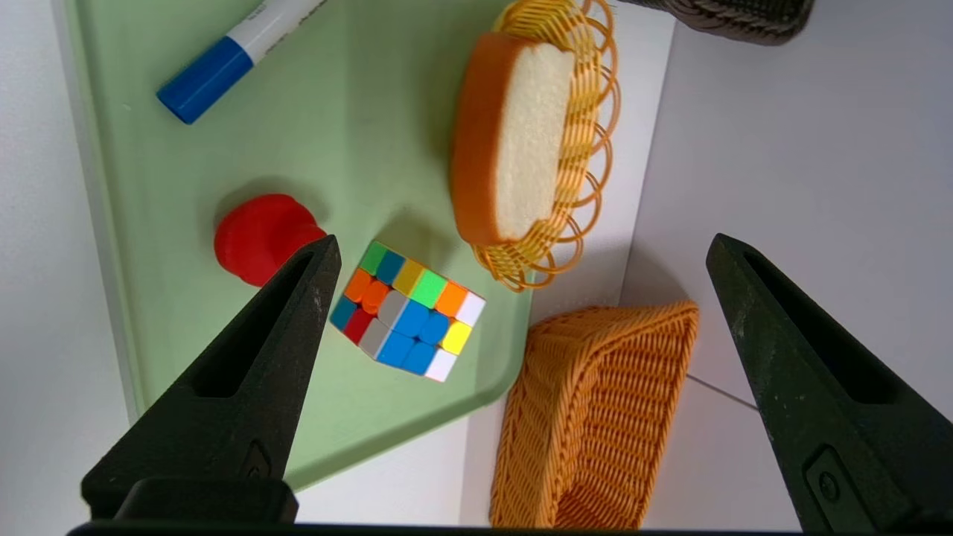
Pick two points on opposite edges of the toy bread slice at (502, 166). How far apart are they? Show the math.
True size ≈ 9.2 cm
Edge pixels: (491, 245), (522, 38)
Size in pixels = √((522 - 491)² + (245 - 38)²) = 209 px
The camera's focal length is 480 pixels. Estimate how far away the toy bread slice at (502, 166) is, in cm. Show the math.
Depth = focal length × true size / size in pixels = 480 × 9.2 / 209 = 21.1 cm
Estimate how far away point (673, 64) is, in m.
0.440
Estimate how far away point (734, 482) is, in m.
0.456
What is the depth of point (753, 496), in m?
0.444
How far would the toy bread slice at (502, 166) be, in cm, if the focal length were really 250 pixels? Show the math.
Depth = focal length × true size / size in pixels = 250 × 9.2 / 209 = 11.0 cm
